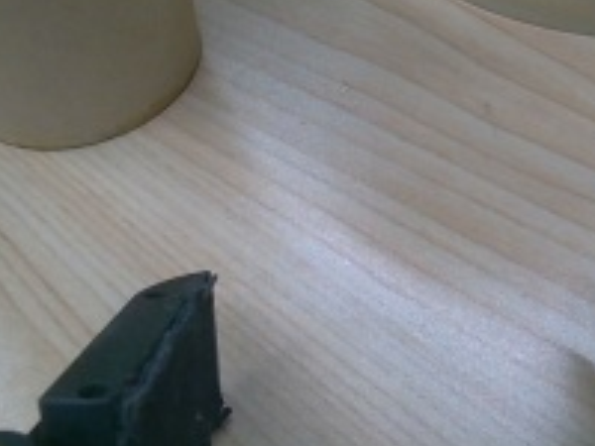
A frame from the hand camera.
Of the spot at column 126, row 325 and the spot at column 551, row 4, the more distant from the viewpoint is the spot at column 551, row 4.
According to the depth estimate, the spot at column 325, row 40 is 15 centimeters from the camera.
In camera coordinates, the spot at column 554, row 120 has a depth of 13 centimeters.
